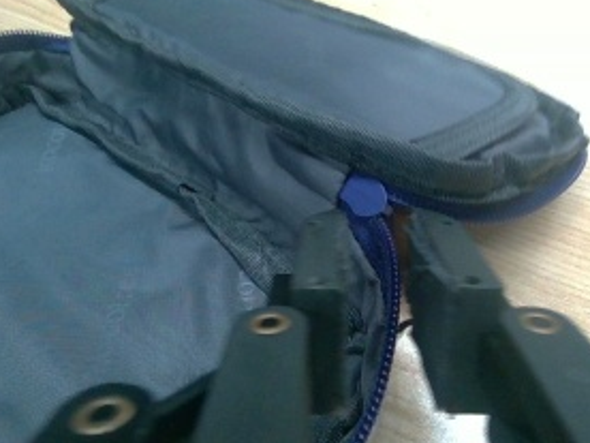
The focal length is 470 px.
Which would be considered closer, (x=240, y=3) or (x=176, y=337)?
(x=176, y=337)

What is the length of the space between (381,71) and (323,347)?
0.374 feet

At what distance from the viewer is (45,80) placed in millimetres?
216

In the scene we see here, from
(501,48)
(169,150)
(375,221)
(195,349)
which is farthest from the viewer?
(501,48)

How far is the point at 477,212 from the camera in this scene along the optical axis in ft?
0.399

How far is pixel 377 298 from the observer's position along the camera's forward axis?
0.314ft

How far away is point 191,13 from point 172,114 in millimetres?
56

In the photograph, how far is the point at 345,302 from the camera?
7.4 cm

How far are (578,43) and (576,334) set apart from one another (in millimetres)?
190

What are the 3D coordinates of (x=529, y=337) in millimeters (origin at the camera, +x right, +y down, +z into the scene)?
(34, 17, 64)

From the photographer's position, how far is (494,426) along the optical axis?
0.069 metres

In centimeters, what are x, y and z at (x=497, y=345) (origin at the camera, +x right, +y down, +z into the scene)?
(3.0, 1.8, 6.7)

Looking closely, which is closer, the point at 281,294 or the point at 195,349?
the point at 281,294

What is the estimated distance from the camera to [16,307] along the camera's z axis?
0.512 ft

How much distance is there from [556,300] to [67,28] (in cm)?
28.2

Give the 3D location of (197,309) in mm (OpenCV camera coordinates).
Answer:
(-29, 26, 143)

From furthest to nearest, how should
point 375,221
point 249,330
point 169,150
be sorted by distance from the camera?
point 169,150
point 375,221
point 249,330

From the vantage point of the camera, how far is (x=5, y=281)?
163mm

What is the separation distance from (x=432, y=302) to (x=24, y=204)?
0.533 ft

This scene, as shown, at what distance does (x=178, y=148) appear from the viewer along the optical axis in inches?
6.95

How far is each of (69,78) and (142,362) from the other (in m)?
0.141

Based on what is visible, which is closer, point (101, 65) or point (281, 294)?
point (281, 294)

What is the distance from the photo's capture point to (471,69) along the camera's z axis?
0.555 ft
